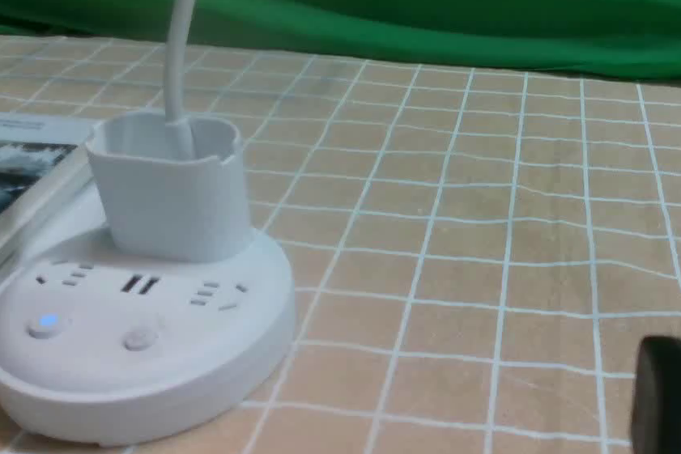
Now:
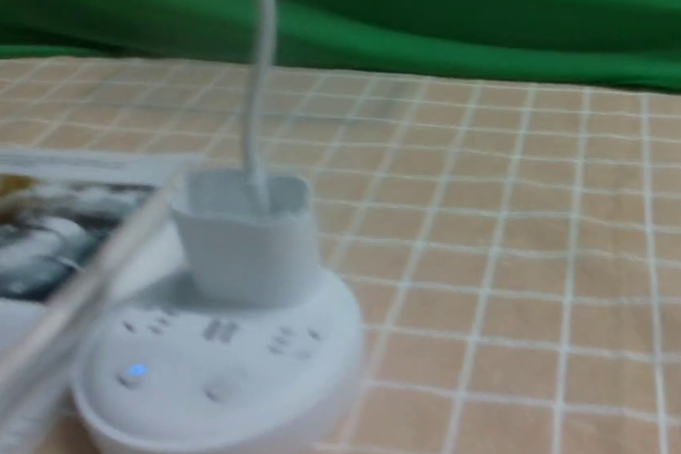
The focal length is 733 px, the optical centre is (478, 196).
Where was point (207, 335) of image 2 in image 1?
[125, 288]
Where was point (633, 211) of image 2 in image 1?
[571, 183]
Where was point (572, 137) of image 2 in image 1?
[511, 116]
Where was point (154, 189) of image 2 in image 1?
[73, 147]
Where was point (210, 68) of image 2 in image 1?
[140, 46]
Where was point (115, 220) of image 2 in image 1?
[30, 177]
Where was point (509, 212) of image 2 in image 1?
[448, 182]
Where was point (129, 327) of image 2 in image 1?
[42, 279]
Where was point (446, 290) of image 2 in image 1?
[382, 253]
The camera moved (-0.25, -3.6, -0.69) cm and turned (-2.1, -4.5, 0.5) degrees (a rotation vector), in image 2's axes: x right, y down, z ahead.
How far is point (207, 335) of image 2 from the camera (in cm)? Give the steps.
In image 1: (125, 288)
Lens distortion: small
Without the rotation = (125, 288) rotated by (2.1, 4.5, -0.5) degrees = (195, 261)
Shift in y = 261 - 335 = -74 px
Pixels from centre = 261 - 196 = 65 px
Depth = (focal length * move down - pixels from centre * move ahead) / shift = (733 * (-3.6) - 65 * (-0.69)) / (-74) = (-2638.8 - (-44.85)) / (-74) = -2593.95 / (-74) = 35.1 cm
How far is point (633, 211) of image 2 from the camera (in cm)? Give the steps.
In image 1: (571, 183)
Lens distortion: small
Without the rotation = (571, 183) rotated by (2.1, 4.5, -0.5) degrees = (630, 155)
Shift in y = 155 - 211 = -56 px
Pixels from centre = 155 - 196 = -41 px
Depth = (focal length * move down - pixels from centre * move ahead) / shift = (733 * (-3.6) - (-41) * (-0.69)) / (-56) = (-2638.8 - 28.29) / (-56) = -2667.09 / (-56) = 47.6 cm
